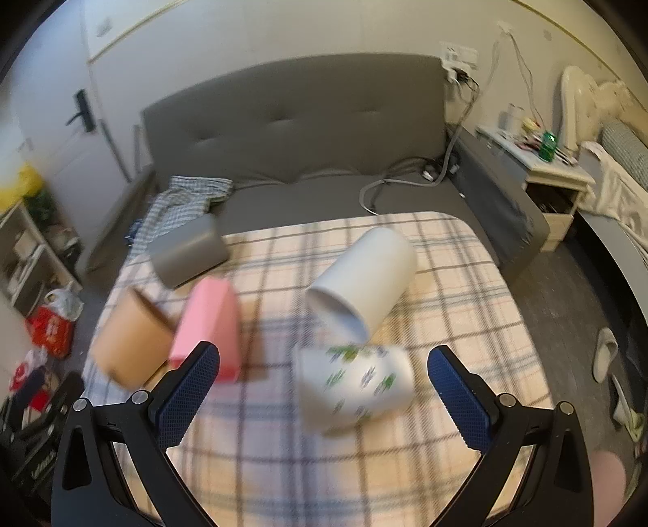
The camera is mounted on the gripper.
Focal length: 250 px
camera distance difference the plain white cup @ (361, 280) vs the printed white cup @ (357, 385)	5.2cm
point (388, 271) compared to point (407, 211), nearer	point (388, 271)
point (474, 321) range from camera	22.6cm
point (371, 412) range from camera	14.8cm
